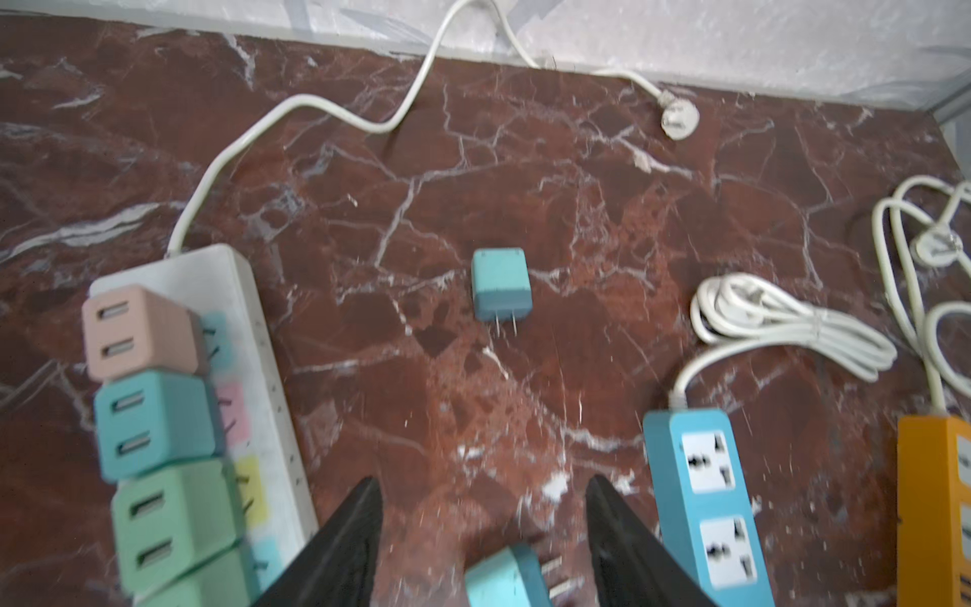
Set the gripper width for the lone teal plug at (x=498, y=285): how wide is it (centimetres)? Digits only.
4.3
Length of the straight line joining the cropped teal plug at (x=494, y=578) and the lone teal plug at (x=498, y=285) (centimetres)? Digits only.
17.1
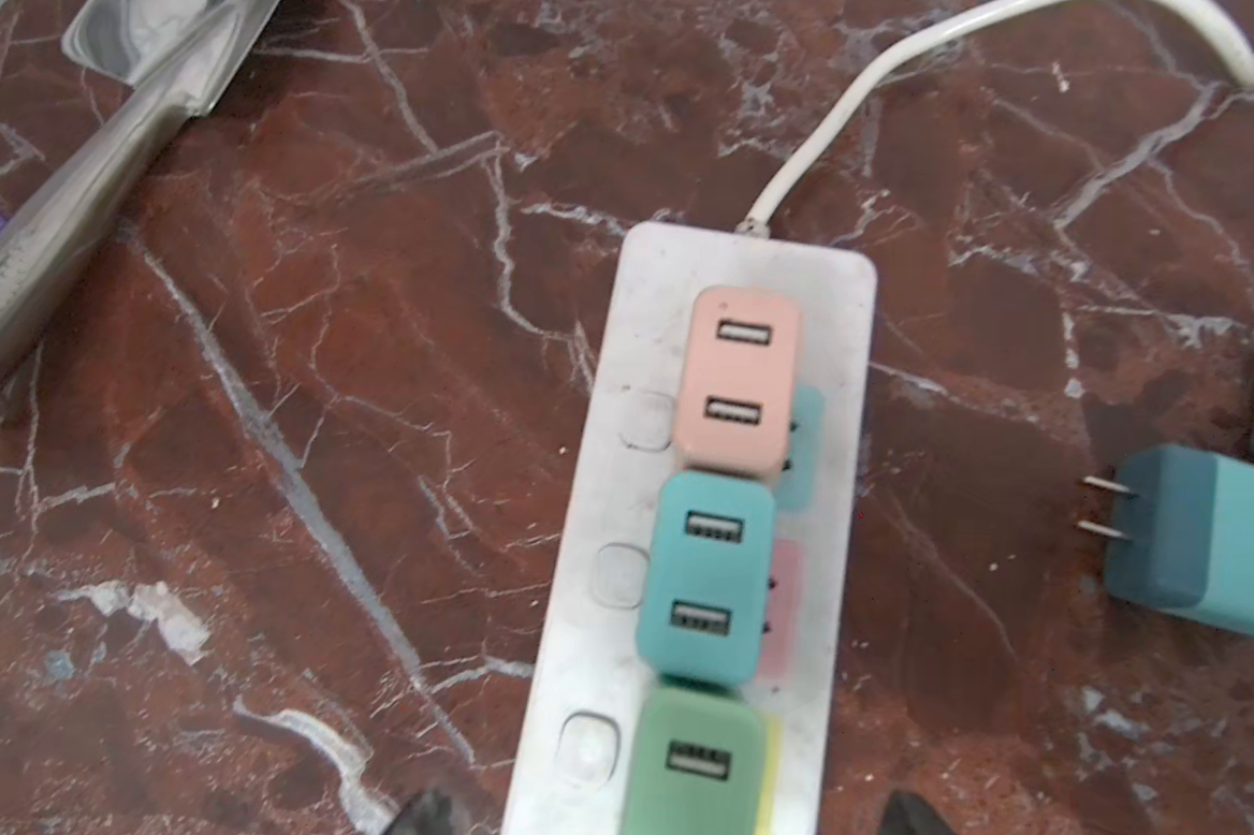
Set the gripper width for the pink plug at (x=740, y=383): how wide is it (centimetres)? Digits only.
2.6
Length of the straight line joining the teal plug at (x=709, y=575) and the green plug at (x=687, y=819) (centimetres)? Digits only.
4.4
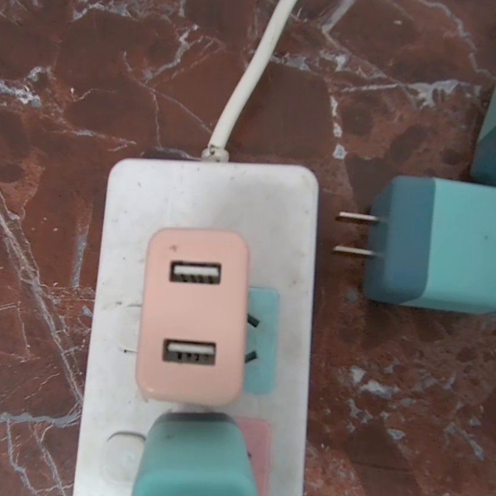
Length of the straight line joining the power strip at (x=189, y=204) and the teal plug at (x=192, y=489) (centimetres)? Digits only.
9.3
